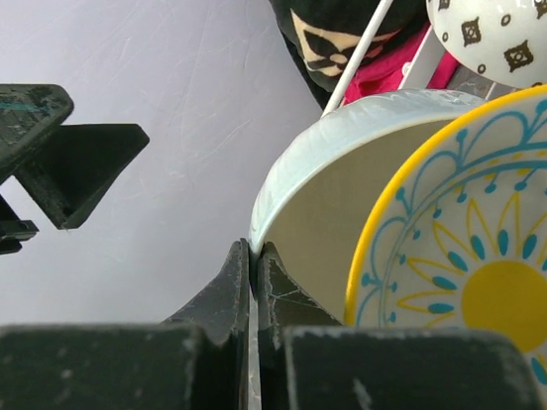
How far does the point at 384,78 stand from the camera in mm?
441

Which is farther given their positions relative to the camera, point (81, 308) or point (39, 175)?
point (81, 308)

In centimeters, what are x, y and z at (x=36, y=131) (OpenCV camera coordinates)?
(-9.0, -2.8, 14.3)

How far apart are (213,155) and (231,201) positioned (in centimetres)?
8.2

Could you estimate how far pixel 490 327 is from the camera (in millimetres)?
119

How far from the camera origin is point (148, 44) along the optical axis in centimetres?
55.7

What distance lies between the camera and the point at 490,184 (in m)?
0.103

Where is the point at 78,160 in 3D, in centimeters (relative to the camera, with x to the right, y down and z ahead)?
(-11.2, -2.5, 21.7)

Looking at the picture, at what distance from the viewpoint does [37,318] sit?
61.3 cm

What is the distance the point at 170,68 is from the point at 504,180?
1.811 feet

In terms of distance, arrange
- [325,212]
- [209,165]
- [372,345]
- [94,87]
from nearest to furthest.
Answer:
[372,345], [325,212], [94,87], [209,165]

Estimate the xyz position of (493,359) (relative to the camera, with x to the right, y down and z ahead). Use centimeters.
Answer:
(1.9, 1.3, 3.3)

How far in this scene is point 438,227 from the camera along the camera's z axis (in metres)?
0.105

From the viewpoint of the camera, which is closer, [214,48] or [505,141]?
[505,141]

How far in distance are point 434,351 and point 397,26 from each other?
41.8cm

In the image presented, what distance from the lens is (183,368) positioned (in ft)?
0.104

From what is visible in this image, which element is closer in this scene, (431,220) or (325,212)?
(431,220)

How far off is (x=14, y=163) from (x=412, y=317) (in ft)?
0.501

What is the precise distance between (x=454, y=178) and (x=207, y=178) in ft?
1.813

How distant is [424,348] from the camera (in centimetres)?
3.4

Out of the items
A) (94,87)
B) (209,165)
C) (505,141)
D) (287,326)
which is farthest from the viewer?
(209,165)

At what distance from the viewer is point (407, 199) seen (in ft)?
0.300

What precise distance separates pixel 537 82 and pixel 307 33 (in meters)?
0.321
